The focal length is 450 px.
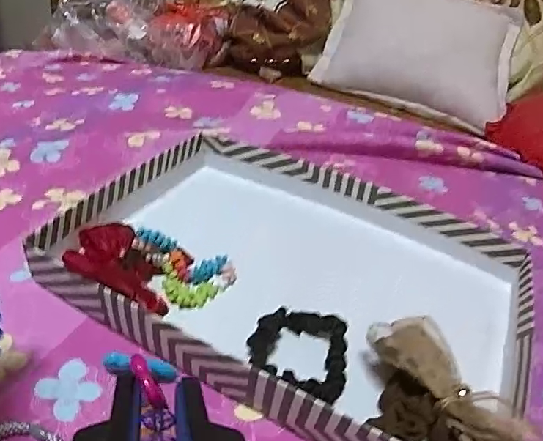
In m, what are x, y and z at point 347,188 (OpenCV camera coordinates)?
(0.068, -0.029, 0.394)

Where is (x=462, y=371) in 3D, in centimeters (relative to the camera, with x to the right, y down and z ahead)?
(13.2, 9.2, 26.8)

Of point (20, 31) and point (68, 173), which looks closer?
point (68, 173)

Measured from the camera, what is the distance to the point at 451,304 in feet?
1.050

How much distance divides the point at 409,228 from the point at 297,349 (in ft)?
0.554

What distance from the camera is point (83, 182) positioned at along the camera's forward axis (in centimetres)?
41.5

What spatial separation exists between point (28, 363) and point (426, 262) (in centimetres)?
30.7

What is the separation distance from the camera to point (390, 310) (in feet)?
1.007

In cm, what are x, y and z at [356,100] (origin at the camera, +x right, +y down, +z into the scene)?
(17.7, -23.7, 86.5)

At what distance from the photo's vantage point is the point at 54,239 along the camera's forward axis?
0.293m

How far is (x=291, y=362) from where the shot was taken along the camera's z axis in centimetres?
25.8

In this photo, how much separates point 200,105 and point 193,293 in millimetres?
406

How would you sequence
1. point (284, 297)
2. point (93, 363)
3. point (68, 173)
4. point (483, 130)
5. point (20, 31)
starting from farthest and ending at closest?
1. point (20, 31)
2. point (483, 130)
3. point (68, 173)
4. point (284, 297)
5. point (93, 363)

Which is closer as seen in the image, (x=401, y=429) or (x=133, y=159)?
(x=401, y=429)

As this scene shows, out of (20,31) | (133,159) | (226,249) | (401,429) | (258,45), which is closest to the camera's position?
(401,429)

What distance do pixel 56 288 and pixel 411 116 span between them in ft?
2.442

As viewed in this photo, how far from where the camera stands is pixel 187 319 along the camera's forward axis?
0.910ft

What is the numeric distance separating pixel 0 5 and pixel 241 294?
178.3cm

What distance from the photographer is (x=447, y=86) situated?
0.805 m

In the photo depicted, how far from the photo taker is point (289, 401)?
0.204 meters

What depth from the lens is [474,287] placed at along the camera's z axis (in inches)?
13.44

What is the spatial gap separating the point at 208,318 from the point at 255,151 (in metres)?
0.192

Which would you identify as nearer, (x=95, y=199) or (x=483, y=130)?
(x=95, y=199)
